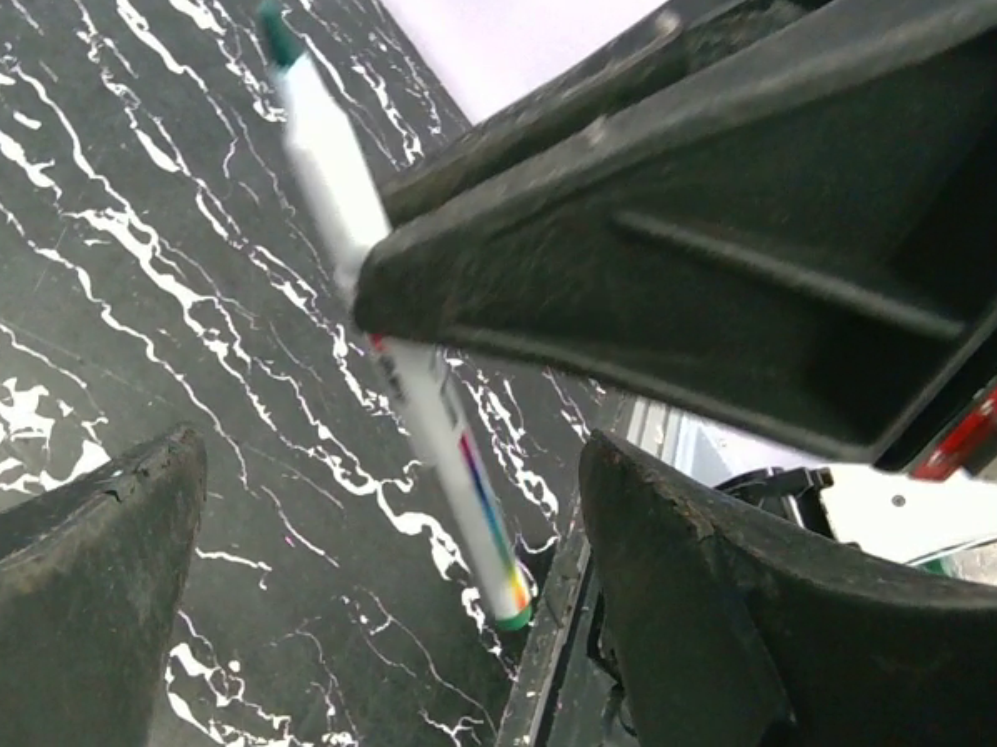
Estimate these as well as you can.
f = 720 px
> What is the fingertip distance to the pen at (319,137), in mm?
77
